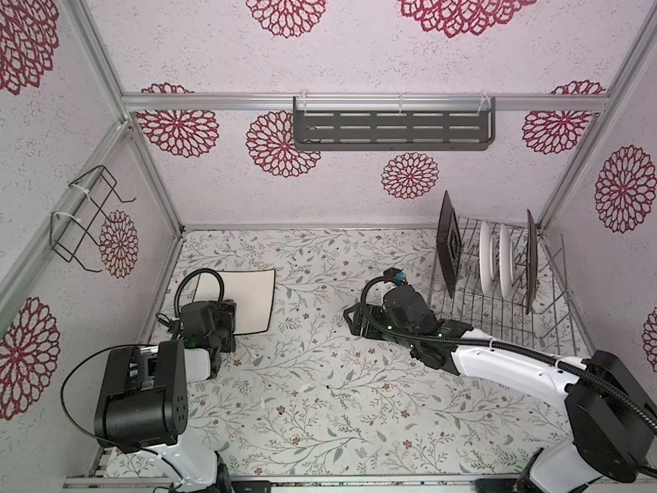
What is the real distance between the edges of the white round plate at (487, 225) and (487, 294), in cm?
17.9
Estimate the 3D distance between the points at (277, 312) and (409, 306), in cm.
49.3
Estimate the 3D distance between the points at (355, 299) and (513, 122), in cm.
62.4
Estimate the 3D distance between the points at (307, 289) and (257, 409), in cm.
34.5
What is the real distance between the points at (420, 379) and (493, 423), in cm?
17.9
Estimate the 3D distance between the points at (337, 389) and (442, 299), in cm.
37.5
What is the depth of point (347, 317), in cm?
82.1
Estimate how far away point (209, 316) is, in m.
0.791
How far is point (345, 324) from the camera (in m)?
1.018
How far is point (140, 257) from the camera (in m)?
1.071
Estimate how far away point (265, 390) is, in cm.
90.4
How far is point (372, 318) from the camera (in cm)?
75.9
